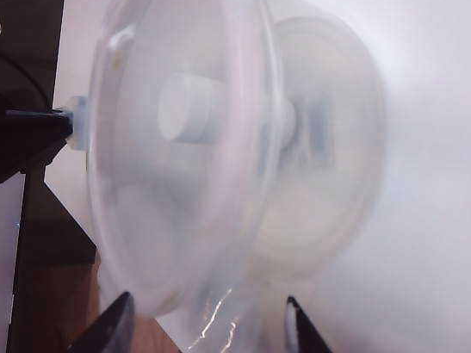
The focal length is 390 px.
The tub near x=325, y=147 right of the gripper? Write 1 for yes and 0 for no.
1

Give the along-axis distance from the fingertip plane to the bottle near x=240, y=115. [inches]
2.0 inches.

What lateral and vertical jog brings the TCP onto the line toward the bottle near x=240, y=115? [inches]
Right: 0.3 inches, then up: 0.9 inches.

Along the gripper's pointing direction, would the tub near x=325, y=147 lie beyond a 10 inches advance? Write 1 for yes and 0 for no.
0

